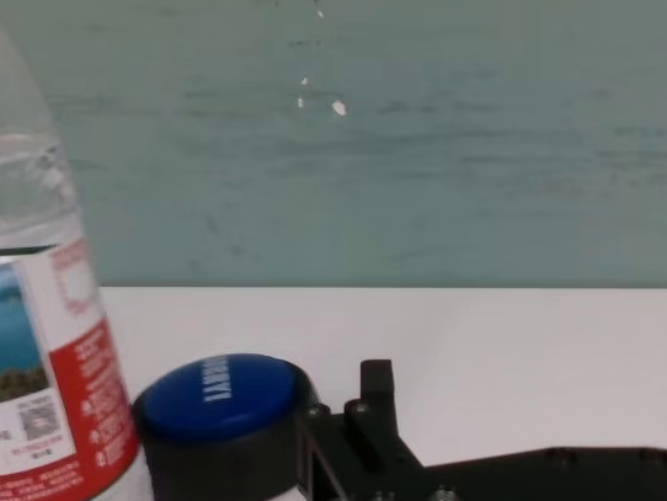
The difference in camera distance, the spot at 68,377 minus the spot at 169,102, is -11.2 in.
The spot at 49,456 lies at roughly 9.3 in from the camera.
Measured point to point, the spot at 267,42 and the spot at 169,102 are 3.3 in apart.
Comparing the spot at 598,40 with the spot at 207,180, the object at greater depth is the spot at 207,180.
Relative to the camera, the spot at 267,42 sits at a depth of 19.1 in.
